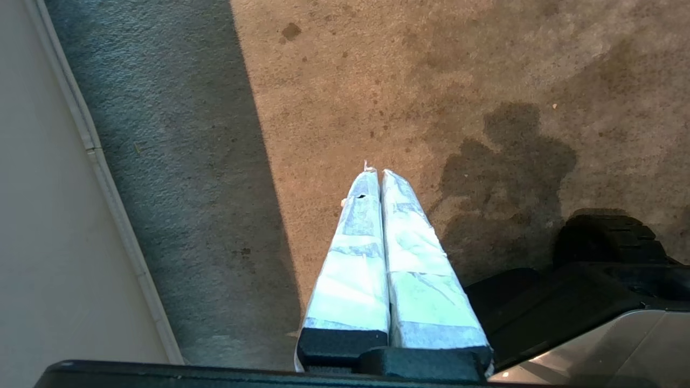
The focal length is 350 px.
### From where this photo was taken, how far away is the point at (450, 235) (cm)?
53 cm

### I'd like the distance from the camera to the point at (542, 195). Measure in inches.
20 in

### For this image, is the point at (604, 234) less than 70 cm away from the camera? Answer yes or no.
Yes

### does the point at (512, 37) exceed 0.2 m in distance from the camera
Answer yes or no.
Yes

